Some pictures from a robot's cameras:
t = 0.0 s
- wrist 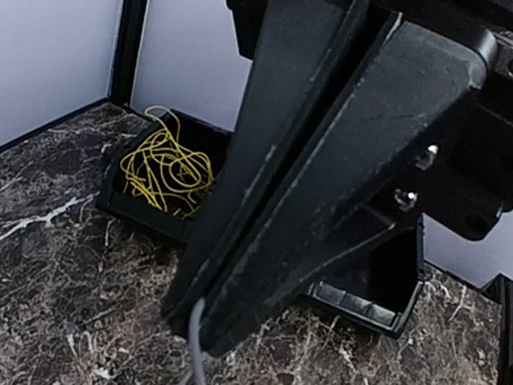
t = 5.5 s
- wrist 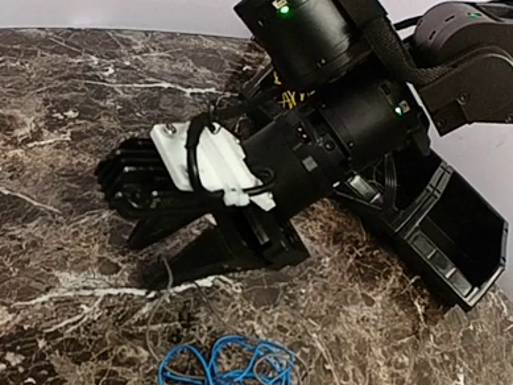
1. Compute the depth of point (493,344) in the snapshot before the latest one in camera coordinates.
Approx. 51.6 cm
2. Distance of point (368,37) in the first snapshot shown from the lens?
Approx. 9.2 cm
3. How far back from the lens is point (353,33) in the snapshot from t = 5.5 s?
Approx. 23.1 cm
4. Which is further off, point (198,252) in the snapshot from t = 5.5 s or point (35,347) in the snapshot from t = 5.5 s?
Point (198,252) in the snapshot from t = 5.5 s
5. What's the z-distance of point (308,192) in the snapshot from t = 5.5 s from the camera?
Approx. 26.5 cm
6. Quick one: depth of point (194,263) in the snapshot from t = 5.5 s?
Approx. 27.7 cm
